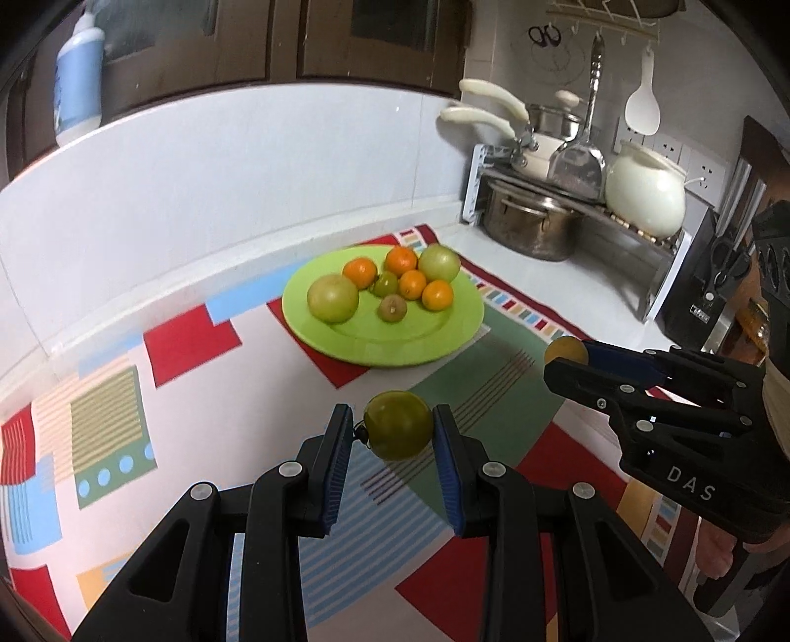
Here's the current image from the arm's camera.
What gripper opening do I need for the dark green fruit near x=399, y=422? around 1.0 inches
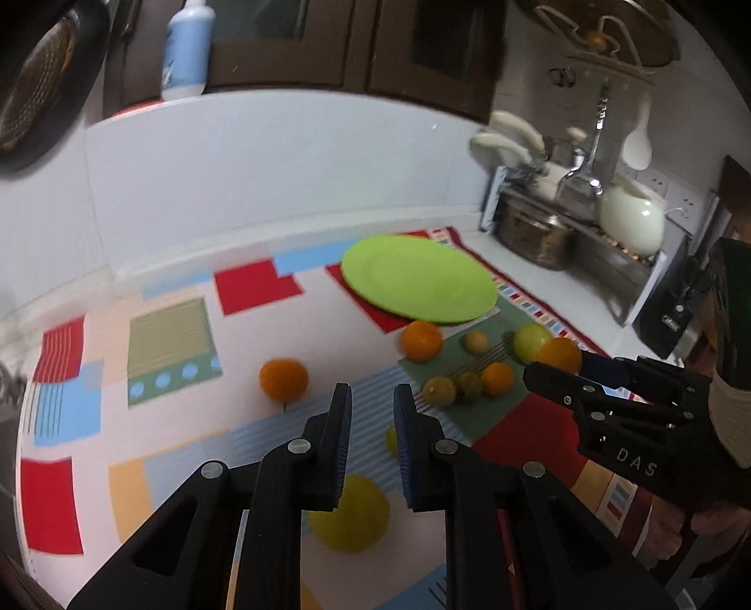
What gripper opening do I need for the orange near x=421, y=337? around 1.6 inches
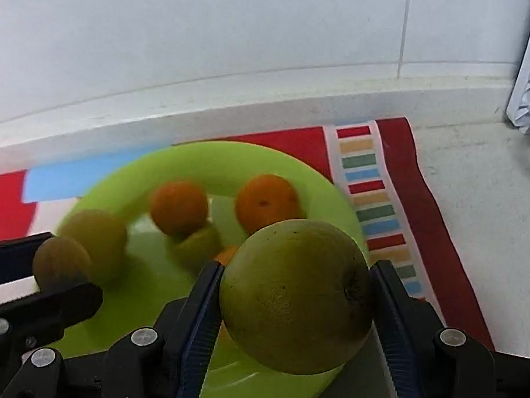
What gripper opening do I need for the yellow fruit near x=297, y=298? around 1.8 inches
